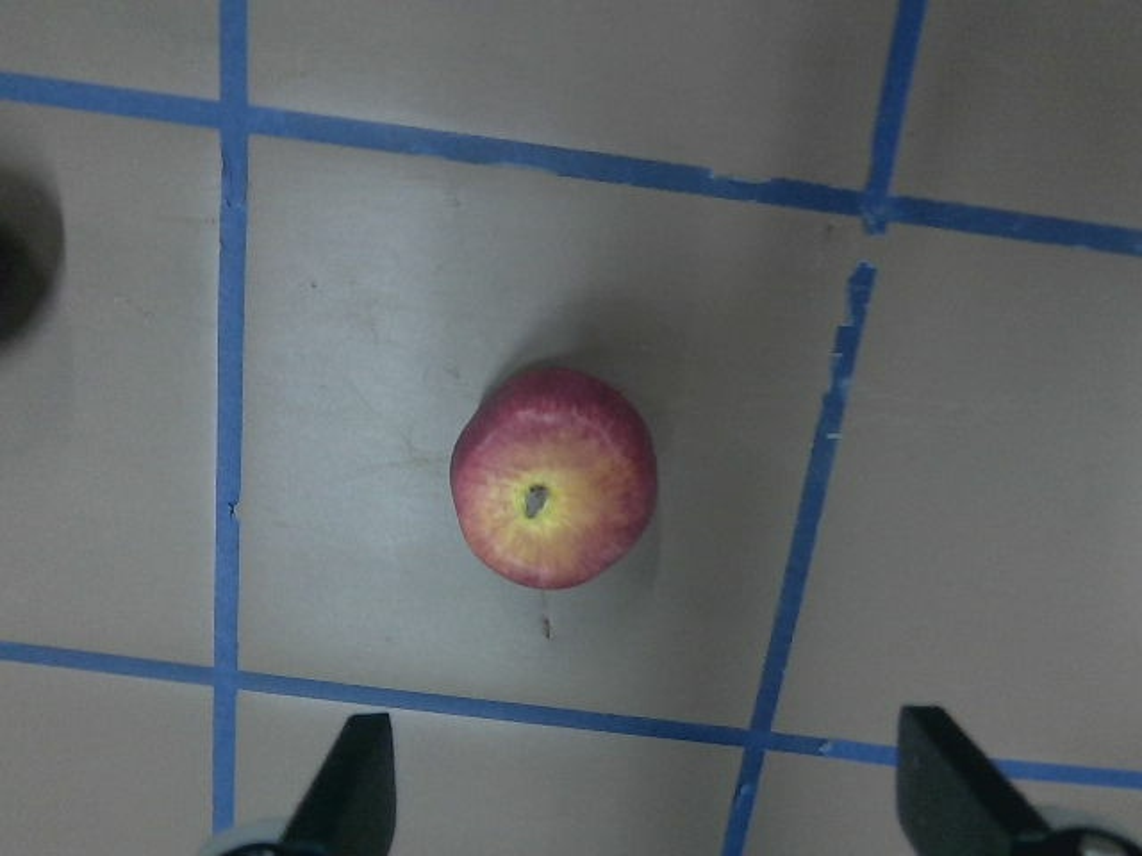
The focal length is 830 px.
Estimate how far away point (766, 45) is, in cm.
29.4
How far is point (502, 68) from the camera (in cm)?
29.6
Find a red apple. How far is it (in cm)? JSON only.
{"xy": [554, 459], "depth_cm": 27.5}
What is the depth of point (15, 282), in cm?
31.8
